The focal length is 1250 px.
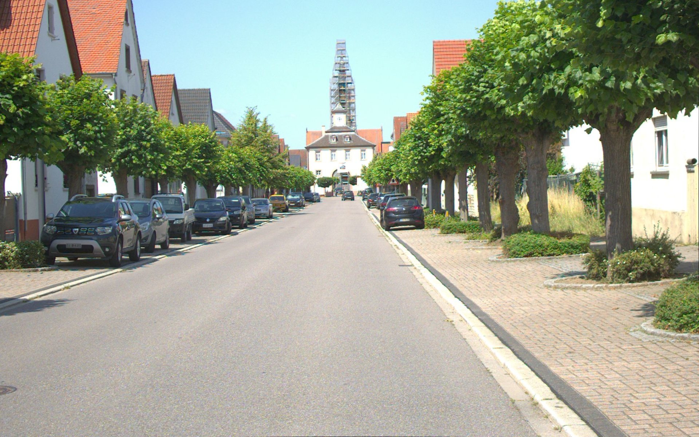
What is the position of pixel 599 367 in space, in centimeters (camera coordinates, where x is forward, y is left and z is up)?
(1054, -213, -128)

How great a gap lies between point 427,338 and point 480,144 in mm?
19498

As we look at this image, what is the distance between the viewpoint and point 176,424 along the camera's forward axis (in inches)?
319

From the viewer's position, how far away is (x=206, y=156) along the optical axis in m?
59.3

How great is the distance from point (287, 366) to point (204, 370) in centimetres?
75

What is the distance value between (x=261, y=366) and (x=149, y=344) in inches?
81.1

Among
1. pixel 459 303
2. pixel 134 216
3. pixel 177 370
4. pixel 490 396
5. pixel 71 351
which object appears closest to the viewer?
pixel 490 396

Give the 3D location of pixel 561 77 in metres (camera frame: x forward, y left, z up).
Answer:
(17.39, -2.98, 1.89)

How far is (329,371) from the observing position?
10530mm

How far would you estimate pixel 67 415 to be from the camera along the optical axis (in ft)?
27.7

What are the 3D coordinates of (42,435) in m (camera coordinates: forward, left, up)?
(7.85, 1.92, -1.38)

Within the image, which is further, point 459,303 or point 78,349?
point 459,303

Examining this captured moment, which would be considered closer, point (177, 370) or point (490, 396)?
point (490, 396)

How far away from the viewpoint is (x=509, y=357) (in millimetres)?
11427

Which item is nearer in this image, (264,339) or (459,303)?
(264,339)

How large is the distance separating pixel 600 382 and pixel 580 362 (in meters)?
1.13

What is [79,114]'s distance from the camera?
32.9m

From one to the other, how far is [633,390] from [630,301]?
666 cm

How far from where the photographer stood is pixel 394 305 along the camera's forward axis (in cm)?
1691

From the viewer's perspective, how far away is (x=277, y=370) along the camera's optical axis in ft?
34.7

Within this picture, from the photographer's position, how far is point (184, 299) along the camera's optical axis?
59.5 ft

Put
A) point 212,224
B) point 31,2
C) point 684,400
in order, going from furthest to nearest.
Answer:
point 212,224, point 31,2, point 684,400

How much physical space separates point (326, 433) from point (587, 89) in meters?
10.1
